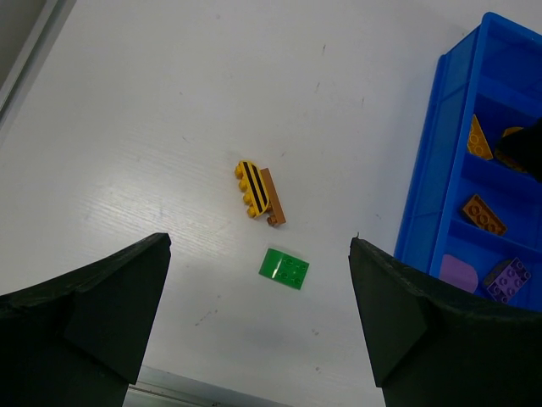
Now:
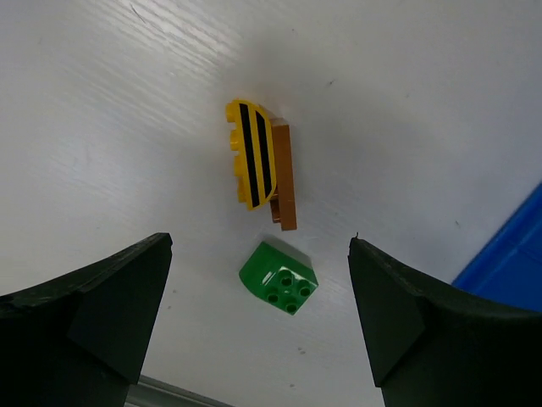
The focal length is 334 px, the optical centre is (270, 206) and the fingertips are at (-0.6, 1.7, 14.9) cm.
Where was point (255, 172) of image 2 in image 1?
[257, 194]
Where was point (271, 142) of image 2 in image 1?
[261, 178]
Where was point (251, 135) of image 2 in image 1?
[251, 176]
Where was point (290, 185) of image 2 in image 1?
[277, 198]
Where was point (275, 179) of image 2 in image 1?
[268, 196]
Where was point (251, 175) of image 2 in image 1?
[255, 197]
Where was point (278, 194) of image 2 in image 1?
[271, 204]
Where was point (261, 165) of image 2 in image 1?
[259, 190]
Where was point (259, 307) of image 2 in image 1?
[275, 289]
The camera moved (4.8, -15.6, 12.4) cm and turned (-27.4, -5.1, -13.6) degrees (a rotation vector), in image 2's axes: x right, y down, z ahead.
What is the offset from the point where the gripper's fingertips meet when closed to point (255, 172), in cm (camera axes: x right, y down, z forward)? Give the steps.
Match in image 1: (257, 194)
Lens distortion: small
Without the rotation = (257, 194) rotated by (27.4, 5.1, 13.6) degrees = (312, 19)
Parallax in y = 19 - 172 = -153 px
Pixels from centre = 19 - 206 = -187 px
Depth = (focal length × move down - pixels from centre × move ahead) / parallax = (334 × (-15.6) - (-187) × 12.4) / (-153) = (-5210.4 - (-2318.8)) / (-153) = -2891.6 / (-153) = 18.9 cm
Right of the camera = (x - centre x) × depth / focal length = (255 - 270) × 18.9 / 334 = -0.8 cm
Down from the camera = (y - centre y) × depth / focal length = (172 - 206) × 18.9 / 334 = -1.9 cm
Offset = (right, down, depth) - fingertips = (-0.8, -1.9, 18.9) - (-0.6, 1.7, 14.9) = (-0.2, -3.6, 4.0) cm
Between the fingers? no
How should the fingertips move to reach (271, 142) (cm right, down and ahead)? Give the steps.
Match in image 1: (261, 178)
Lens distortion: small
Without the rotation = (261, 178) rotated by (27.4, 5.1, 13.6) degrees = (322, -1)
Parallax in y = -1 - 142 = -143 px
Pixels from centre = -1 - 206 = -207 px
Depth = (focal length × move down - pixels from centre × move ahead) / parallax = (334 × (-15.6) - (-207) × 12.4) / (-143) = (-5210.4 - (-2566.8)) / (-143) = -2643.6 / (-143) = 18.5 cm
Right of the camera = (x - centre x) × depth / focal length = (271 - 270) × 18.5 / 334 = 0.1 cm
Down from the camera = (y - centre y) × depth / focal length = (142 - 206) × 18.5 / 334 = -3.5 cm
Offset = (right, down, depth) - fingertips = (0.1, -3.5, 18.5) - (-0.6, 1.7, 14.9) = (0.7, -5.2, 3.6) cm
Between the fingers? no
